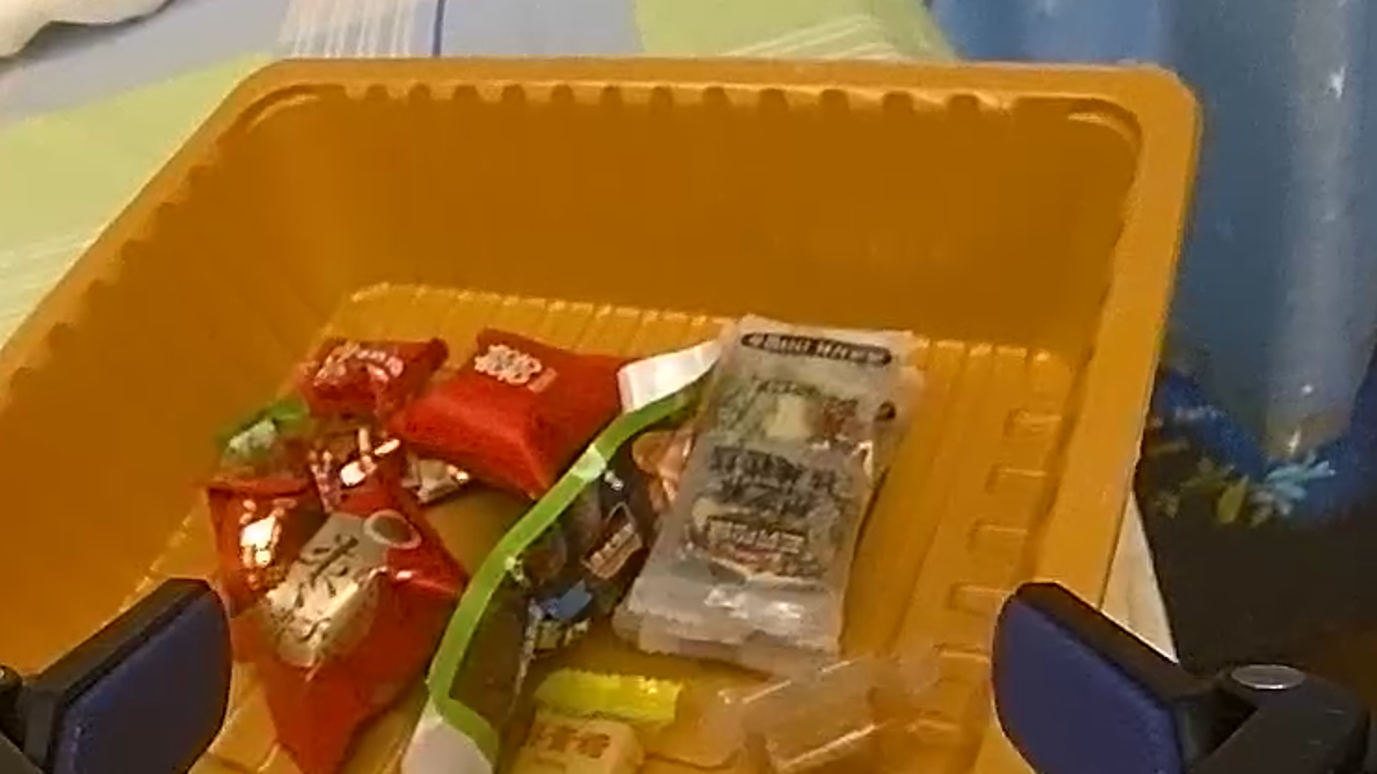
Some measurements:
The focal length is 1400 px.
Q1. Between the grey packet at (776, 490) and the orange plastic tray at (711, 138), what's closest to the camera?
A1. grey packet

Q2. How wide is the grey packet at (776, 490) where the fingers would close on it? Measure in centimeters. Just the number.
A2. 4.0

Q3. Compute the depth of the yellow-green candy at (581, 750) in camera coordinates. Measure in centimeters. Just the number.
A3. 26.7

